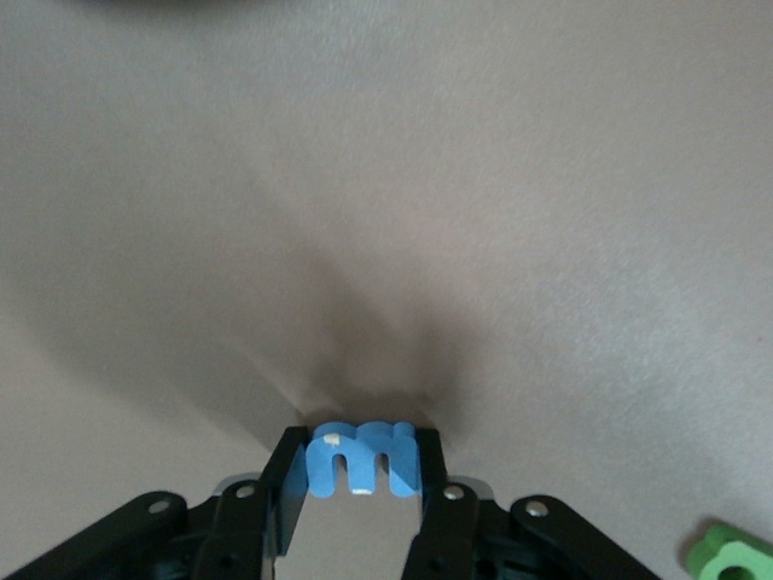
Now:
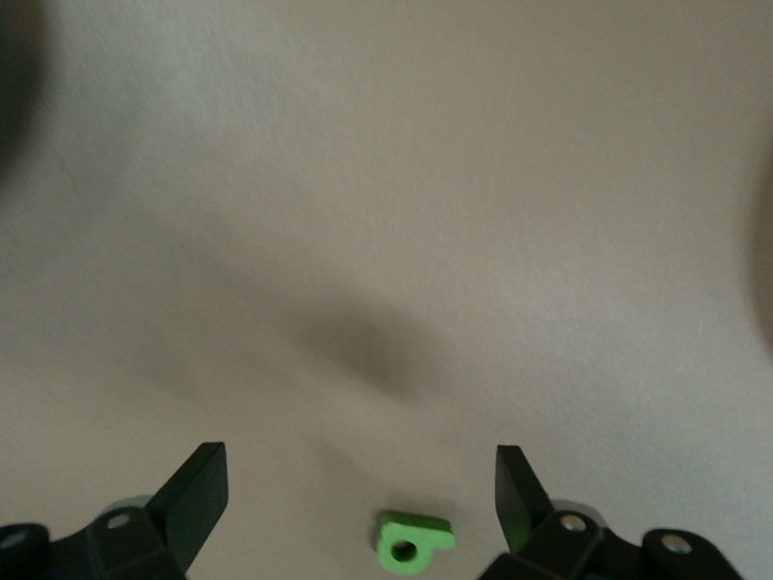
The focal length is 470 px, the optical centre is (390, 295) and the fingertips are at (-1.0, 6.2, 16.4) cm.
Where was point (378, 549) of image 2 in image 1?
[700, 568]
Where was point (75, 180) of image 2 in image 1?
out of view
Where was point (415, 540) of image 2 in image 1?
[758, 570]
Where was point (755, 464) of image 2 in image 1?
out of view
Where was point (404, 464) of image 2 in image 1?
out of view
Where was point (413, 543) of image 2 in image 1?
[753, 572]
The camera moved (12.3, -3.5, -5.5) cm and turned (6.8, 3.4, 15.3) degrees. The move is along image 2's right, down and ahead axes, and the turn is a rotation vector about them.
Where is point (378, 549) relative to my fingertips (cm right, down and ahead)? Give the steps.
Same point in image 1: (700, 568)
Lens distortion: small
With the camera's turn undone = (700, 568) rotated by (-6.8, -3.4, -15.3) degrees = (750, 540)
Parallax in x = 750 − 378 = 372 px
Pixels from centre = 750 − 390 = 360 px
Depth = (focal length × move right − pixels from centre × move ahead) / parallax = (470 × 12.3 − 360 × (-5.5)) / 372 = (5781 − (-1980)) / 372 = 7761 / 372 = 20.9 cm
Right of the camera = (x − centre x) × depth / focal length = (378 − 390) × 20.9 / 470 = -0.5 cm
Down from the camera = (y − centre y) × depth / focal length = (549 − 295) × 20.9 / 470 = 11.3 cm
From the fingertips = (right, down, depth) − fingertips = (-0.5, 11.3, 20.9) − (-1.0, 6.2, 16.4) = (0.5, 5.1, 4.5) cm
Between the fingers? no
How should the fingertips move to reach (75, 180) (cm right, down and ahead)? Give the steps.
Same point in image 1: out of view, so can't triangulate
Depth ≈ 18.4 cm
Right of the camera ≈ -12.5 cm
Down from the camera ≈ -4.5 cm
From the fingertips = (right, down, depth) − fingertips = (-12.5, -4.5, 18.4) − (-1.0, 6.2, 16.4) = (-11.5, -10.7, 2.0) cm
Between the fingers? no
